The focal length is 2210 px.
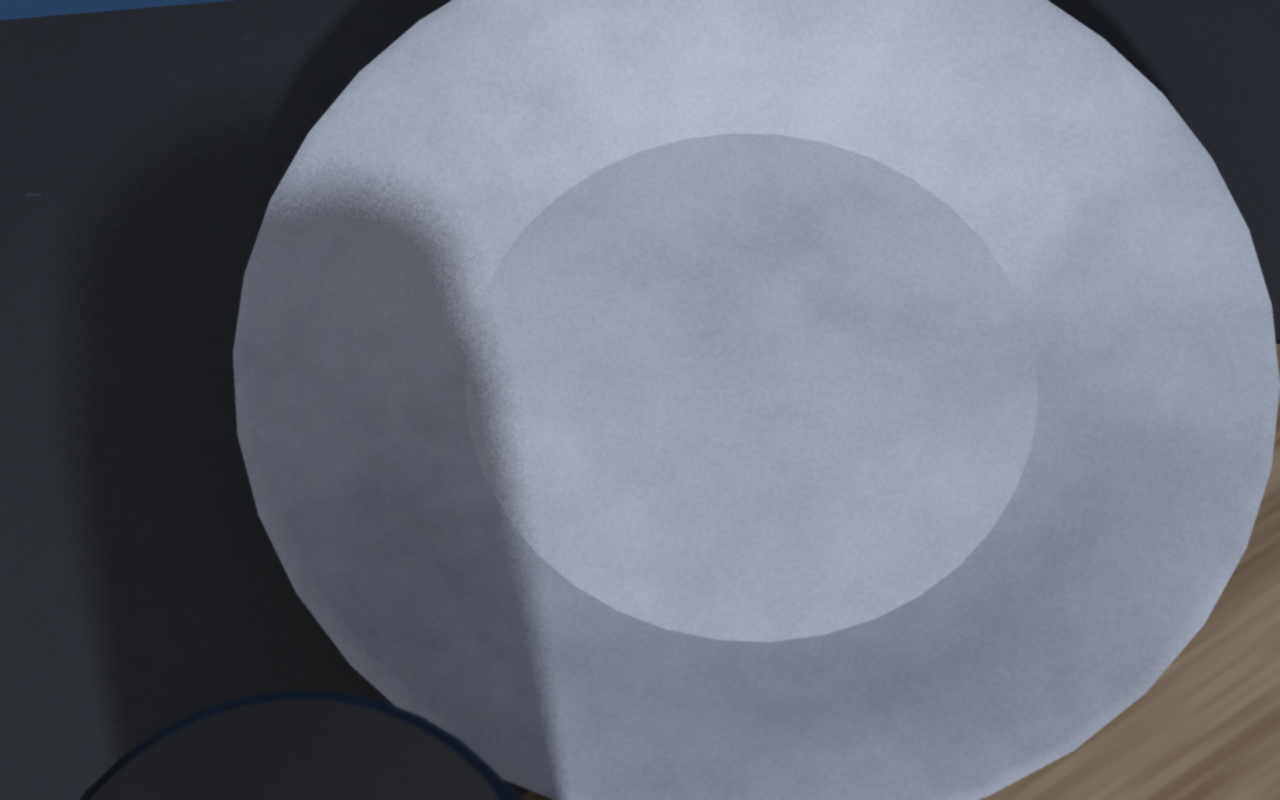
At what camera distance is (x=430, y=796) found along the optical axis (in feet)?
0.962

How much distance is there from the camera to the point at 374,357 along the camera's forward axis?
0.448 metres

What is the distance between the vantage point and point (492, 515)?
43.8 centimetres

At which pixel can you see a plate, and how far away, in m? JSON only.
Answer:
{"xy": [756, 390], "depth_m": 0.451}

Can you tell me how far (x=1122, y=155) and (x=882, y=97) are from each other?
0.053 meters

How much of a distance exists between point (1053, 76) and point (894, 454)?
0.091m

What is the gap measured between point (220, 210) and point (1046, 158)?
7.00 inches

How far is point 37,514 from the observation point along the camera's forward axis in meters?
0.447

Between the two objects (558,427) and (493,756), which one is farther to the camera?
(558,427)

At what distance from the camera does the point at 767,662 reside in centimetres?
42.3

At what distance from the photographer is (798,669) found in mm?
421

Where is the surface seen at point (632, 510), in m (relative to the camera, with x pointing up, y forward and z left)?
(-0.022, 0.439, 0.001)

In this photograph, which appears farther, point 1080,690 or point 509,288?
point 509,288

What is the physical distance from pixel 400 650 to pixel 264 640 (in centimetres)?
3.8

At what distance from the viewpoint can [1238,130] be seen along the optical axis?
48.5 centimetres

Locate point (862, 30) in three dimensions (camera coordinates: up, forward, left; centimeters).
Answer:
(8.0, 47.9, -4.8)

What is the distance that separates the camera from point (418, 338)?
1.487 feet

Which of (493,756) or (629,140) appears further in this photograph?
(629,140)
